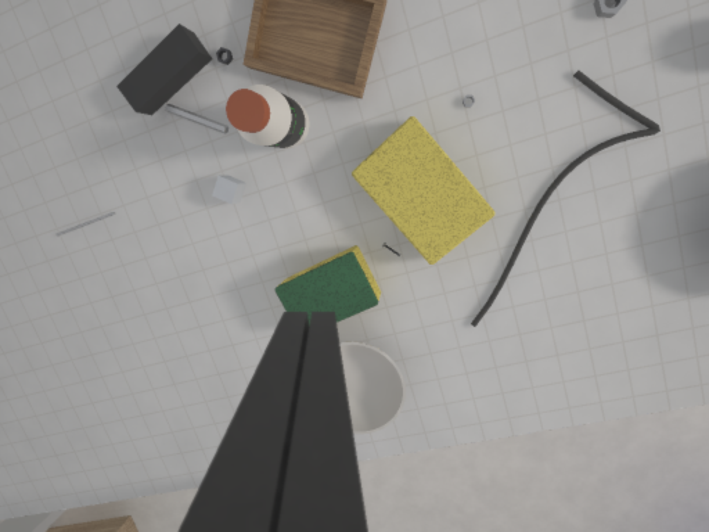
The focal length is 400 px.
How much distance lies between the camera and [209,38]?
0.38m

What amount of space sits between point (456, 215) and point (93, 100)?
388 millimetres

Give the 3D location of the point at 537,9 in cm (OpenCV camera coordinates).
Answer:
(15.5, -21.7, 33.9)

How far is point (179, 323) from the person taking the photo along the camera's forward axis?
1.525ft

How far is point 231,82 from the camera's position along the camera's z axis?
0.39 metres

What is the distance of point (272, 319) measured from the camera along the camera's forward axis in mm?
446

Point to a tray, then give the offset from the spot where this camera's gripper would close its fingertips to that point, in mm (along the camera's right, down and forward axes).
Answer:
(316, 42), offset (-25, -218, 275)

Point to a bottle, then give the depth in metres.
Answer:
(267, 117), 0.305 metres

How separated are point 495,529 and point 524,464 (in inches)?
10.72

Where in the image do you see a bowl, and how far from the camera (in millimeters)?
(371, 387), 443 millimeters

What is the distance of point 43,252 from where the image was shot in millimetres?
469

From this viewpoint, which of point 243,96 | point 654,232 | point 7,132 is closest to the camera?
point 243,96

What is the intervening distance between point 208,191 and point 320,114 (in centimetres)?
14.3

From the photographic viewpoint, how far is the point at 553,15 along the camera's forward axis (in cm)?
33.9

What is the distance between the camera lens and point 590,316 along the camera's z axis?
39.4cm

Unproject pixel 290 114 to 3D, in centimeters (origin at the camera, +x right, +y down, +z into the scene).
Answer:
(-5.3, -12.5, 33.0)

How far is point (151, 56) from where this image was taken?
0.37 m

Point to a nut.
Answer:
(220, 53)

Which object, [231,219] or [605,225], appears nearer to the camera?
[605,225]

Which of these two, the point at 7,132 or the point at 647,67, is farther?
the point at 7,132

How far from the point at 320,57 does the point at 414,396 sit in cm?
35.9

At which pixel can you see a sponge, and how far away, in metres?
(423,191), 0.358 metres
